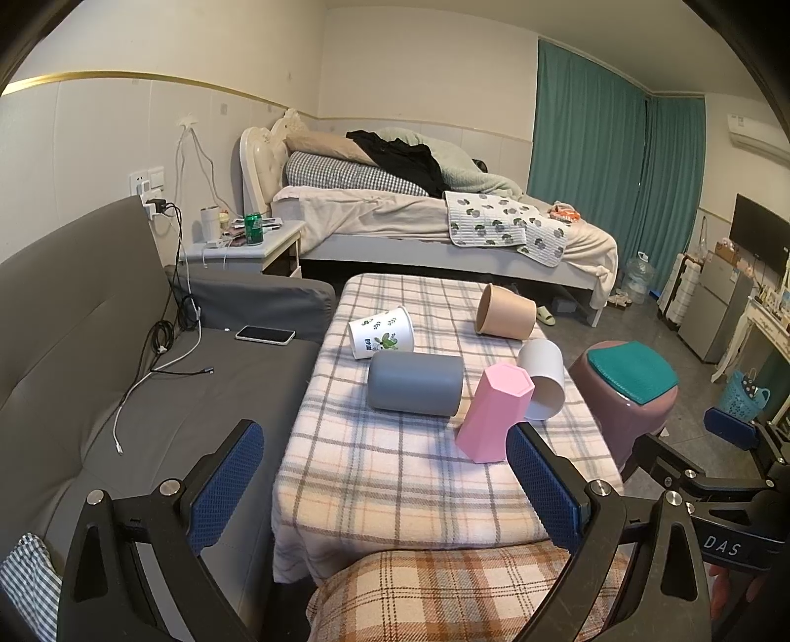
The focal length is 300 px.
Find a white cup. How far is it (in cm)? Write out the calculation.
Location: (388, 331)
Endpoints: (350, 339), (413, 327)
Apparent size = √((413 − 350)² + (339 − 327)²) = 64 px
Actual size ≈ 8.7 cm
Distance = focal length × actual size / apparent size = 300 × 8.7 / 64 = 40.8 cm
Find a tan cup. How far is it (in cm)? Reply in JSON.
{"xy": [508, 315], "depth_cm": 46.8}
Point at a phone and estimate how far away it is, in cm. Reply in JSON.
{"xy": [251, 333], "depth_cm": 81.2}
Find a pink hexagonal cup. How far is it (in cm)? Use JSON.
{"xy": [503, 395], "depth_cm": 25.8}
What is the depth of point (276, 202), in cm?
139.6
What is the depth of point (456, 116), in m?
2.26
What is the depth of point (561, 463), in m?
0.07
